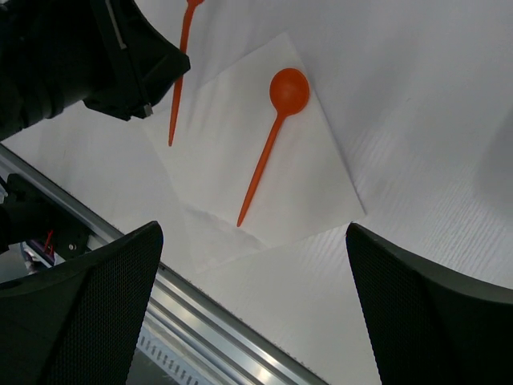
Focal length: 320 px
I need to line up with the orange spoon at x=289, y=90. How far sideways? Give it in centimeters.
Right 3.3cm
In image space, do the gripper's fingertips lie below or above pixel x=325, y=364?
Above
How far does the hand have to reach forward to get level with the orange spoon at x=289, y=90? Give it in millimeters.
~187mm
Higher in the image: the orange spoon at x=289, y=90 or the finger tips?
The orange spoon at x=289, y=90
